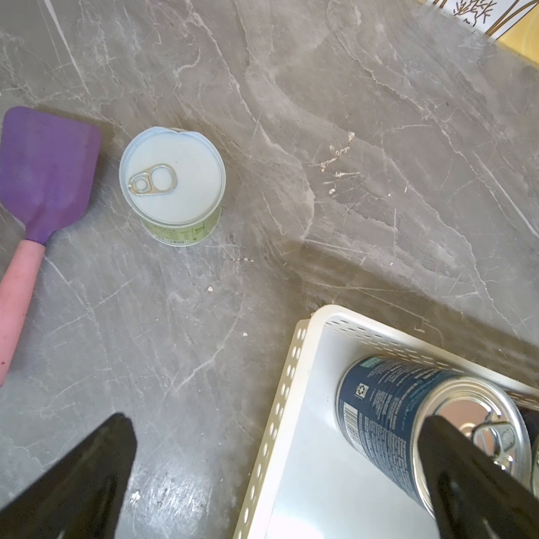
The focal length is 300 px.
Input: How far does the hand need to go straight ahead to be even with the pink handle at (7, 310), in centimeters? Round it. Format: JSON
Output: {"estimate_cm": 12}
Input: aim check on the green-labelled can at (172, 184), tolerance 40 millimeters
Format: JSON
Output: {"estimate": false}
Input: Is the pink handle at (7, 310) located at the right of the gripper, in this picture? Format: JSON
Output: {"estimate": false}
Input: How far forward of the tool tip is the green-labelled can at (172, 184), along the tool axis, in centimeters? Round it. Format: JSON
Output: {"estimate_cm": 16}
